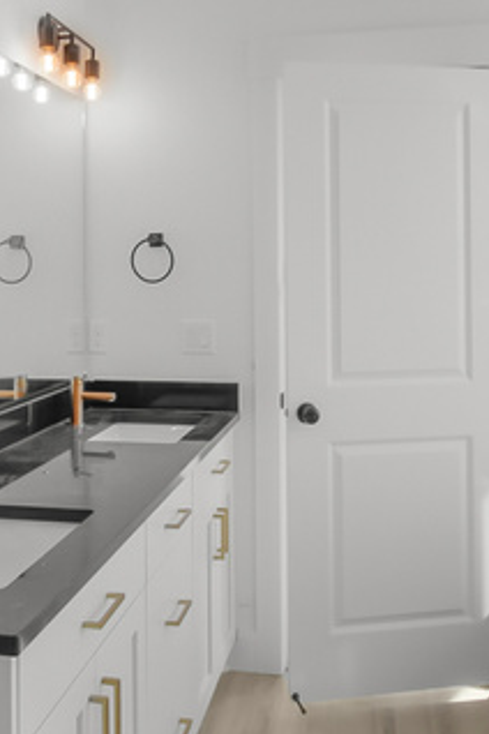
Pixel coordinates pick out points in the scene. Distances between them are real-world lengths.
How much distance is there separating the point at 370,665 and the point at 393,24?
209cm

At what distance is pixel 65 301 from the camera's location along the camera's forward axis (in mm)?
3071

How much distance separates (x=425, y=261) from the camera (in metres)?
3.03

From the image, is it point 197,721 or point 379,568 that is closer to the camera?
point 197,721

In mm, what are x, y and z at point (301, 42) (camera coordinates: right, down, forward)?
(187, -1075, 3007)

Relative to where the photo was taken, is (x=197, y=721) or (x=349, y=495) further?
(x=349, y=495)

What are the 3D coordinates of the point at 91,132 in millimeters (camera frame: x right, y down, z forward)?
(-537, -821, 3190)

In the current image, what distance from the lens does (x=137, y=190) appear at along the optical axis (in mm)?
3173

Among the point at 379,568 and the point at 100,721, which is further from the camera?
the point at 379,568

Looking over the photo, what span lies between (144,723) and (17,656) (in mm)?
776

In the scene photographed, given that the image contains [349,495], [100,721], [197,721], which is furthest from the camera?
[349,495]

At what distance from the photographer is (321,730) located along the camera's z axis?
2949 millimetres

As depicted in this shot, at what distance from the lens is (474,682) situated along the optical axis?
10.6 feet

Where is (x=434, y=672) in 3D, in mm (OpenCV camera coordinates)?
(612, 972, 3189)

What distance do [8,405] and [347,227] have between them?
1205 mm

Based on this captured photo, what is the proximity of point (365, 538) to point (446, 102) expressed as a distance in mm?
1436

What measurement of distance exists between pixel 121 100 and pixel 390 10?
3.16 feet

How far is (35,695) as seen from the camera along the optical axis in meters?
1.40

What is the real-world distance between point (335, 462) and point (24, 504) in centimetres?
138

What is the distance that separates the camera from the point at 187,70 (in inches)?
122

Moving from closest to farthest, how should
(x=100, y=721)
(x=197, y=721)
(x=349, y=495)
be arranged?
(x=100, y=721), (x=197, y=721), (x=349, y=495)

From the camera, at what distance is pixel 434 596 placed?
3.16 metres

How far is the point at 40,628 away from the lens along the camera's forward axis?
136 centimetres
